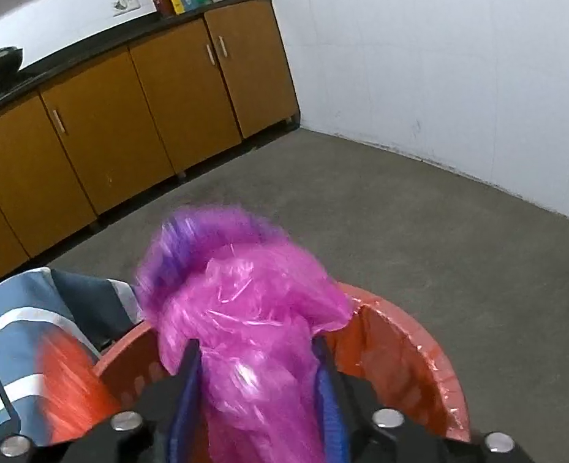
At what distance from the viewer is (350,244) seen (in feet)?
3.678

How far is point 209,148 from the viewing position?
1748 millimetres

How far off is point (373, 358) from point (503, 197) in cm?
110.6

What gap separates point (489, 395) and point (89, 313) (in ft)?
2.464

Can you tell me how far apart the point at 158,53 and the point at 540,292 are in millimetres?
1617

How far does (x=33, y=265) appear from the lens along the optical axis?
1470 mm

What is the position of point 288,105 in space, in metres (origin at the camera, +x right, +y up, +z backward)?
(0.028, 0.656, -1.895)

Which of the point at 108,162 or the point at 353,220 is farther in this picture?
the point at 108,162

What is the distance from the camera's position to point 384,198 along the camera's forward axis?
128.0 cm

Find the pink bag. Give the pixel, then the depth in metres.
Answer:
[259, 346], 0.095 metres

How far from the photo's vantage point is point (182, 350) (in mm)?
113

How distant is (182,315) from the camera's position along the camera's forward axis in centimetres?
11.6

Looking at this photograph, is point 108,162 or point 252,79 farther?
point 252,79

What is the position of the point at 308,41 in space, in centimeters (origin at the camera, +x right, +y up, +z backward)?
(12.0, 86.8, -157.5)

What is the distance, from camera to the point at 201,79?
5.203 ft

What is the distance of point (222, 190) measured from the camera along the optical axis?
159.3cm

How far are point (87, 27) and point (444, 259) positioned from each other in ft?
6.550
